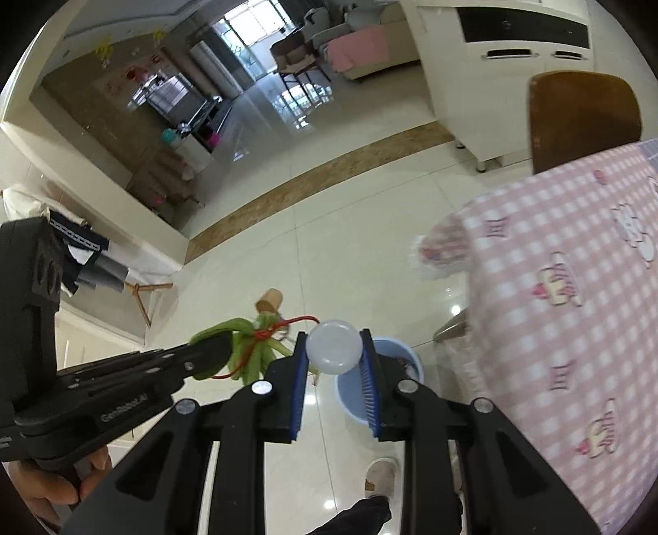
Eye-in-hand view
Does the point at (181, 411) appear deeper in the image than the point at (345, 163)?
Answer: No
Which is the more faraway one, the point at (216, 212) or the point at (408, 315)? Tell me briefly.
Answer: Probably the point at (216, 212).
closer to camera: the point at (359, 425) or the point at (200, 292)? Tell me briefly.
Answer: the point at (359, 425)
What's the distance between the point at (216, 212) and the point at (345, 163)? Tell me briefly.
Answer: approx 3.6 feet
